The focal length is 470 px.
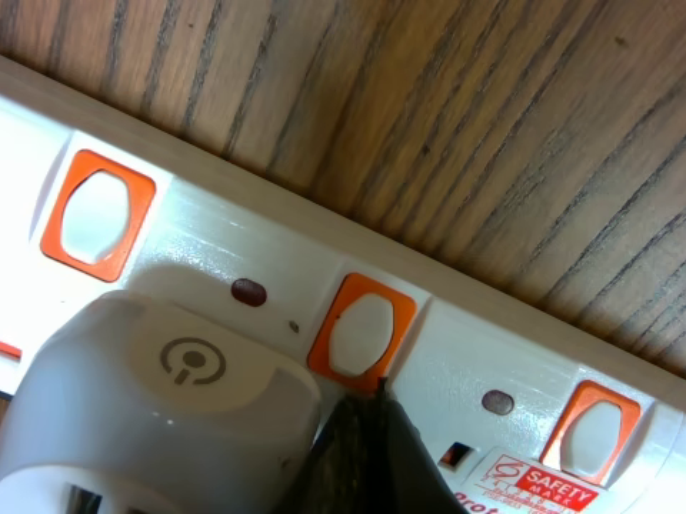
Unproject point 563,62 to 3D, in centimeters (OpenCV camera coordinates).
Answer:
(4.2, -3.7, 8.4)

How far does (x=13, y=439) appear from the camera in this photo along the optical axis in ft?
0.22

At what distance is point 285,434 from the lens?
6.8 centimetres

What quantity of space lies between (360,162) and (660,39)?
6.0cm

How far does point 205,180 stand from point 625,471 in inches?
4.12

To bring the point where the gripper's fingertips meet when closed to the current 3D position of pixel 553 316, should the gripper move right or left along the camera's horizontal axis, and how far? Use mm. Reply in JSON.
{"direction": "right", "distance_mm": 44}

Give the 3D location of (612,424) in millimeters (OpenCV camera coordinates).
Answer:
(56, 35, 92)

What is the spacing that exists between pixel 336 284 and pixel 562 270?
0.05 meters

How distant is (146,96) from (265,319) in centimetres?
5.3

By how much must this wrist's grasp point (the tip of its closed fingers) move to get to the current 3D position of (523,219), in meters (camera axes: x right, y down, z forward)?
(0.033, -0.043, 0.003)

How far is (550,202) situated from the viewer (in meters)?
0.10

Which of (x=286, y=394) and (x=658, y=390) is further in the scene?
(x=658, y=390)

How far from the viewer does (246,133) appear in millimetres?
99

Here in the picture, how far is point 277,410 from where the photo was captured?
0.07 meters

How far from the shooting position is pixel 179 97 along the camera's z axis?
9.8 cm

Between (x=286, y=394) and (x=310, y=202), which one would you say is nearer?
(x=286, y=394)

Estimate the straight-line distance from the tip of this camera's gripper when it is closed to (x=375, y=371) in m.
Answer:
0.01

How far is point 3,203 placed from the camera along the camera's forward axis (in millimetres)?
87

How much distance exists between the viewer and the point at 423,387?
91mm

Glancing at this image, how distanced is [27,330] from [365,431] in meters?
0.07

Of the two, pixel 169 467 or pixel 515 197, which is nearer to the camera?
pixel 169 467

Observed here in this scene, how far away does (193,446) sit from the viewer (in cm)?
6.2

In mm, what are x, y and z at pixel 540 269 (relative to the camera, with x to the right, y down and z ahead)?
(45, 3, 103)

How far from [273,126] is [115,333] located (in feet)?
0.17
